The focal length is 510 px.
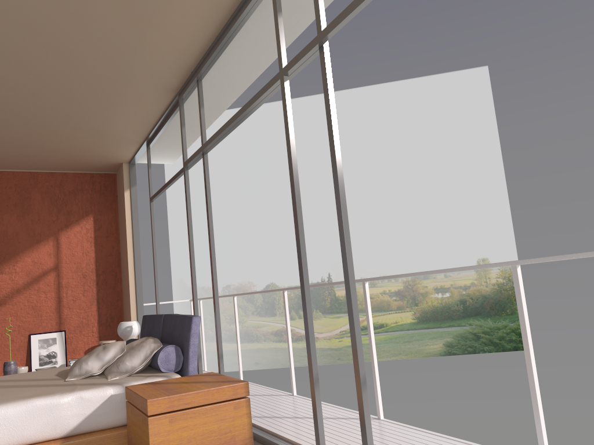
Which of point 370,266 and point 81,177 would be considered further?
point 370,266

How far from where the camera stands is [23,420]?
2.96 m

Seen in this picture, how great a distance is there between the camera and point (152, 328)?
461 centimetres

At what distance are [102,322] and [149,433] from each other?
544 centimetres

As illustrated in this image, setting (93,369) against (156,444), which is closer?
(156,444)

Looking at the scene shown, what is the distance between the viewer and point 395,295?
23030mm

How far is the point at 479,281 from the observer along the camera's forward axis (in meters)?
22.4

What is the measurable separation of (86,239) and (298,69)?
5.64 metres

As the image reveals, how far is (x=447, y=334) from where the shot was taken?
22403 millimetres

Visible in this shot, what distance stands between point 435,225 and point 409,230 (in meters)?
1.16

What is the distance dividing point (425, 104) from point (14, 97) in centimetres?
2109

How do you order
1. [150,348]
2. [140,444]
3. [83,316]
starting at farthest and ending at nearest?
[83,316] → [150,348] → [140,444]

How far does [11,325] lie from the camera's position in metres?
7.04

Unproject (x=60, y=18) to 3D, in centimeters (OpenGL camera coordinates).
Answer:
(-171, 148, -372)

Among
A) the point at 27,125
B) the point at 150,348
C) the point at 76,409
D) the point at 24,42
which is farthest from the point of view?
the point at 27,125

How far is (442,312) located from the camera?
22550 mm

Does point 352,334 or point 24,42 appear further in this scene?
point 24,42

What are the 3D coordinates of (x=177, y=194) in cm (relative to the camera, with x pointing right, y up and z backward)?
(-595, 140, -2569)

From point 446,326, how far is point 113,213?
704 inches

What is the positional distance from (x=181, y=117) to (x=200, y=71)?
702mm

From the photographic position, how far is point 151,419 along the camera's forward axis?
8.57 feet

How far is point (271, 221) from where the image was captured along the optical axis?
24.6m

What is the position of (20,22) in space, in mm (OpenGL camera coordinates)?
(-2001, 1451, -3724)
